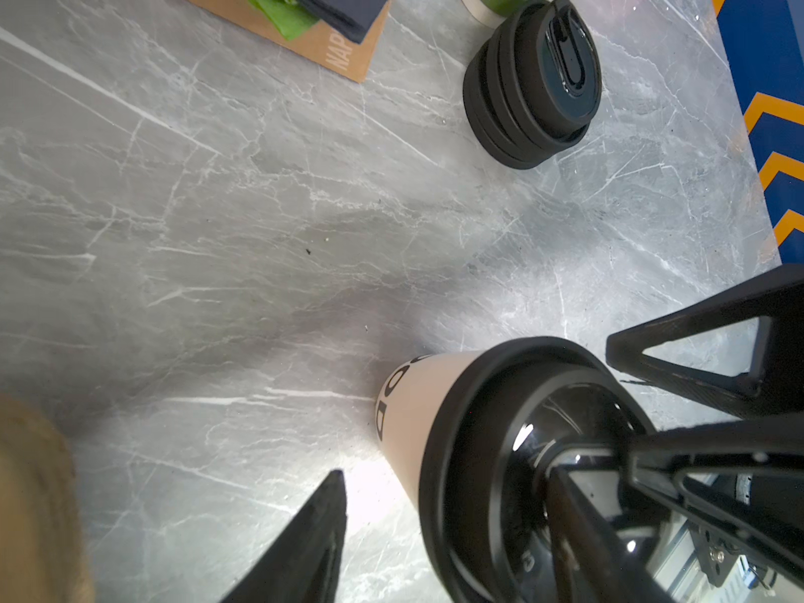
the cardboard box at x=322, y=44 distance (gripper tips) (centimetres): 20.9
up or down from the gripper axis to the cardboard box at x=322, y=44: up
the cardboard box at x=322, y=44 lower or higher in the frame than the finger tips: higher
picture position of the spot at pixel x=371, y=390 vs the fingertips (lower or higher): higher
